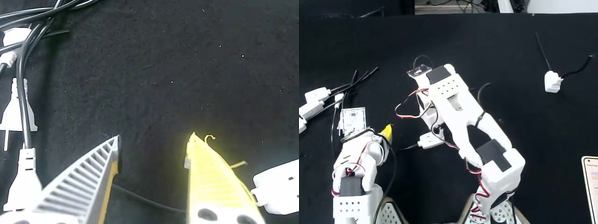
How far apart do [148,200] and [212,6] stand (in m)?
0.197

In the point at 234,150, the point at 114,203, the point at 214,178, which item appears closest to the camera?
the point at 214,178

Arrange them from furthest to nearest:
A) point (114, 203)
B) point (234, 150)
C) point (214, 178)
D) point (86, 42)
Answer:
point (86, 42) → point (234, 150) → point (114, 203) → point (214, 178)

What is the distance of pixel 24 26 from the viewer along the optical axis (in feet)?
0.624

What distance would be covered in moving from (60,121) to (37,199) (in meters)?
0.100

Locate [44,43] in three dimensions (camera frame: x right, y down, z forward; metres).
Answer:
(-0.092, -0.060, 0.199)

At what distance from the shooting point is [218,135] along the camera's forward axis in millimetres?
184

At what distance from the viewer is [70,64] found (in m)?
0.195

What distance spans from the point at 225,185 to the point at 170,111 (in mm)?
99

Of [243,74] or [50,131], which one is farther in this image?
[243,74]

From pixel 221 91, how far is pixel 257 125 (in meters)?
0.040

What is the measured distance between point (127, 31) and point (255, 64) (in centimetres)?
12.1

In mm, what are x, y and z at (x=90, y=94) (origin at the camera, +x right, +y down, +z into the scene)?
(-48, -14, 186)

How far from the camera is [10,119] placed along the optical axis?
15.7cm

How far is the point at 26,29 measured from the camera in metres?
0.187

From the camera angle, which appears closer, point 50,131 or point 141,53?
point 50,131

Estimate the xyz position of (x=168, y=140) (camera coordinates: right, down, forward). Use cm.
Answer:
(1.4, 2.2, 17.9)

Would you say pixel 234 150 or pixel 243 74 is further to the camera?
pixel 243 74

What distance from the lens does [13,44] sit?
0.179m

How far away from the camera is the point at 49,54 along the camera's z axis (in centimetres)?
19.6

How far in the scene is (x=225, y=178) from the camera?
99mm

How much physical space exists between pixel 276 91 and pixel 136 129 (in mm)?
128

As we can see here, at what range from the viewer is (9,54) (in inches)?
6.92
